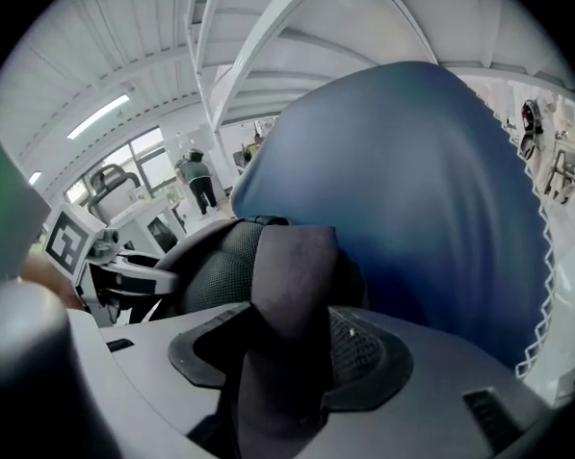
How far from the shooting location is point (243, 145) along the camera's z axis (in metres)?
3.765

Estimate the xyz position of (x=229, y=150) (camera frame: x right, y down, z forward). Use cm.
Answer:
(-154.5, -213.3, 352.0)

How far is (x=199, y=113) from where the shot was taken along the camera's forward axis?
2.945m

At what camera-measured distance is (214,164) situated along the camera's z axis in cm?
322.9

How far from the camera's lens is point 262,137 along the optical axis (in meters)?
3.904

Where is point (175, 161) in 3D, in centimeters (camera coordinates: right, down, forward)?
(-260.2, -162.4, 276.1)

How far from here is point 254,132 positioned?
3.807 m

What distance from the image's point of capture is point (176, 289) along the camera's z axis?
0.148 meters

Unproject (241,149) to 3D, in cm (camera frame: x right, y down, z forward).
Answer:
(-130.5, -227.8, 376.8)

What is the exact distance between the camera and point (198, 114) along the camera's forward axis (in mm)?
2942

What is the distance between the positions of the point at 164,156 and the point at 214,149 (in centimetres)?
155.1

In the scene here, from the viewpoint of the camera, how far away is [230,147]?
3595 mm

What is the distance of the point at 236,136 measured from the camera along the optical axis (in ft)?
11.752
